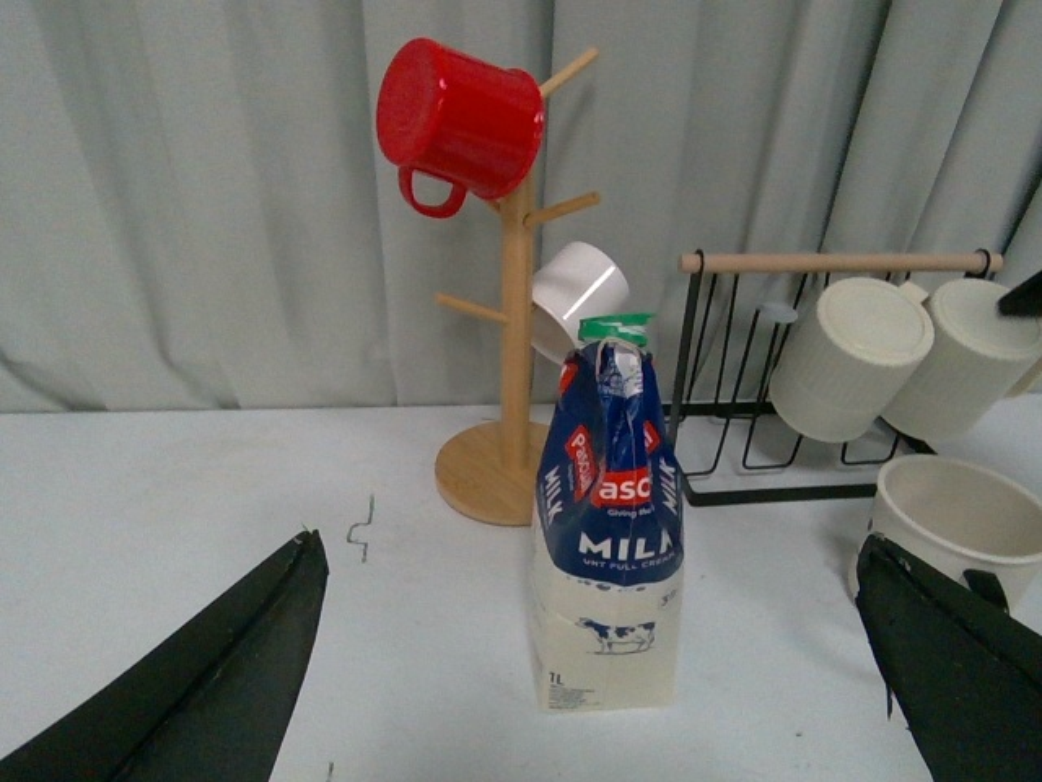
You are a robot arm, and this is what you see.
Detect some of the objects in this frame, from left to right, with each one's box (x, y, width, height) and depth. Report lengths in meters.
1. red mug: [376, 37, 169, 181]; 0.333 m
2. wooden mug tree: [435, 49, 164, 477]; 0.507 m
3. blue and white milk carton: [529, 316, 155, 396]; 0.294 m
4. white mug: [532, 241, 96, 122]; 0.461 m
5. black dish rack: [666, 249, 335, 258]; 0.607 m
6. white mug: [770, 277, 163, 166]; 0.414 m
7. white mug: [868, 455, 174, 153]; 0.416 m
8. white mug: [882, 279, 160, 161]; 0.411 m

